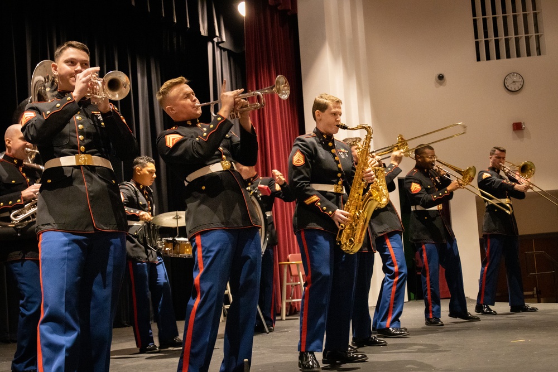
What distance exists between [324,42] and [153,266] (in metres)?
5.18

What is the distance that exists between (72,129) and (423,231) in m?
4.00

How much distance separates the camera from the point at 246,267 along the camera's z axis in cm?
301

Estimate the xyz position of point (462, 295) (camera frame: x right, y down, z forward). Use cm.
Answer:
(184, 110, 605)

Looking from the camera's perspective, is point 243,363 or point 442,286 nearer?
point 243,363

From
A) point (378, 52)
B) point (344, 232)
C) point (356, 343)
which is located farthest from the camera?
point (378, 52)

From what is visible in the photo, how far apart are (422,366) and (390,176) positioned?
215 centimetres

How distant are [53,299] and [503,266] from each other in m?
10.5

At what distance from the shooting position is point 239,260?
3020 millimetres

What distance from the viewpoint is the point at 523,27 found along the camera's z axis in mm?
10969

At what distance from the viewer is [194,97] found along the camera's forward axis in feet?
10.6

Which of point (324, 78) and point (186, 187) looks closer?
point (186, 187)

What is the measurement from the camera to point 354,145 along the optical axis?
5.02 m

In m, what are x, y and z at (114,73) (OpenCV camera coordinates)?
(-0.78, -0.54, 2.88)

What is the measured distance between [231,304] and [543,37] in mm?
9792

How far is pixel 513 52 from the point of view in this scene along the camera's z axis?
10906 mm

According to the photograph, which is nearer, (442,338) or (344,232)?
(344,232)

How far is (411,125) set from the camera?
34.3 feet

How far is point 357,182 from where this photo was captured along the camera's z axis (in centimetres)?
402

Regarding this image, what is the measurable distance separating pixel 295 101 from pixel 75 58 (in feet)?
22.4

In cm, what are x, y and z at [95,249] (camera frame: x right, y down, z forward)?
(-81, 28, 265)

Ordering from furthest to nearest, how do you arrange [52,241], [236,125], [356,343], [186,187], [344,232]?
[236,125]
[356,343]
[344,232]
[186,187]
[52,241]

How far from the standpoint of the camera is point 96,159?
8.96 feet
